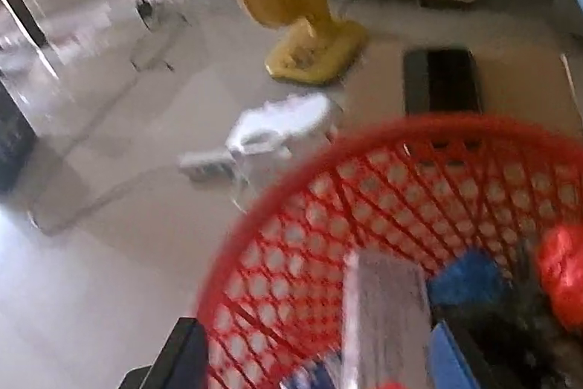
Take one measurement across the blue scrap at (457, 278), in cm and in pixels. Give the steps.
Physical span ≈ 4.5 cm
Edges: (426, 282), (503, 273)
Span in the image = √((503 − 426)² + (282 − 273)²) = 78 px
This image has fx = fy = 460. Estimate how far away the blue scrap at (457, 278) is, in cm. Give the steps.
Depth = focal length × physical span / span in the image = 460 × 4.5 / 78 = 26.5 cm
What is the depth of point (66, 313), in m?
0.904
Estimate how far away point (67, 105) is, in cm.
134.7
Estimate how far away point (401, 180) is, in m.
0.255
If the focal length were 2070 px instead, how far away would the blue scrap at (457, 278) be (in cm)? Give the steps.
Depth = focal length × physical span / span in the image = 2070 × 4.5 / 78 = 119.4 cm
